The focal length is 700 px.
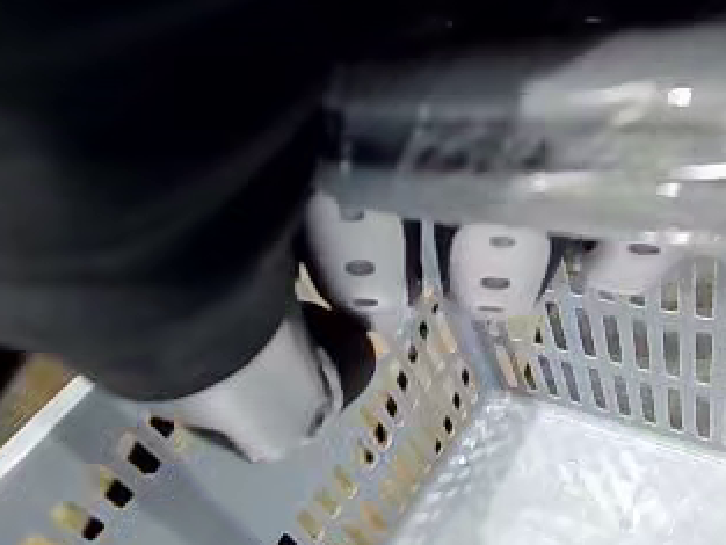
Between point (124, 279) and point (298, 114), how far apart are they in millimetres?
23

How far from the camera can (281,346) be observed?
92mm

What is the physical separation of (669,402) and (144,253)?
0.947 feet

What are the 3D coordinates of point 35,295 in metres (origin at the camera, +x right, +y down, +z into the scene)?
(-0.032, 0.002, 0.069)

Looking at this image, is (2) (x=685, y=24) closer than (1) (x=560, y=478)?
Yes

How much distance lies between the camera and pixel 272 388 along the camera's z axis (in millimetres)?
97

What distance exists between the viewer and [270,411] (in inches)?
3.94

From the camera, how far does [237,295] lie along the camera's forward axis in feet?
0.25

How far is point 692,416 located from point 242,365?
0.27 m

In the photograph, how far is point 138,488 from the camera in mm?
214

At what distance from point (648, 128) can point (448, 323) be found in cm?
27.6

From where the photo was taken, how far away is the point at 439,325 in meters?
0.33

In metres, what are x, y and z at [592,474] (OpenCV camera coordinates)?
(0.107, 0.094, 0.315)

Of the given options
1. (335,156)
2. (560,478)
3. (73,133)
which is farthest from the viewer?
(560,478)

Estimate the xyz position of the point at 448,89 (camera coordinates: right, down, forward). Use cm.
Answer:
(0.8, -1.7, 6.8)

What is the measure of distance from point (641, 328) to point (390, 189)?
0.785 feet

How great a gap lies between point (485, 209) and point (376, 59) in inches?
0.73

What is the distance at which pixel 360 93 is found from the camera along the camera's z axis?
0.239 ft

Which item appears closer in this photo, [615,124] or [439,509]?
[615,124]

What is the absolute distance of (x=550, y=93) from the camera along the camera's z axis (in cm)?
6.2

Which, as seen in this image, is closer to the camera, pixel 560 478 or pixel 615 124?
pixel 615 124

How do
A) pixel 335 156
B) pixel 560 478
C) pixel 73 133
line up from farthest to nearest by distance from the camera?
pixel 560 478
pixel 335 156
pixel 73 133

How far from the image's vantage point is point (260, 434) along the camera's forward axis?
0.344 feet
